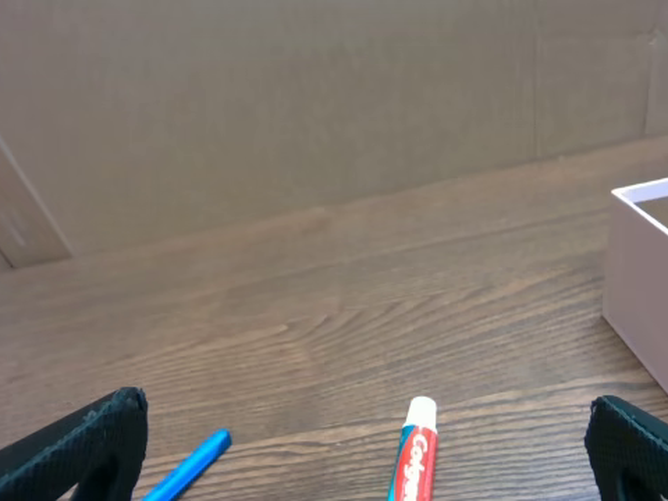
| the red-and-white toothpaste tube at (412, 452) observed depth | 0.25 metres |
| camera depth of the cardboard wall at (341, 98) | 0.55 metres |
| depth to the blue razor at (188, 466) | 0.29 metres |
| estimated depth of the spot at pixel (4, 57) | 0.53 metres |
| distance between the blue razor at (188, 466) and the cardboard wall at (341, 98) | 0.42 metres |
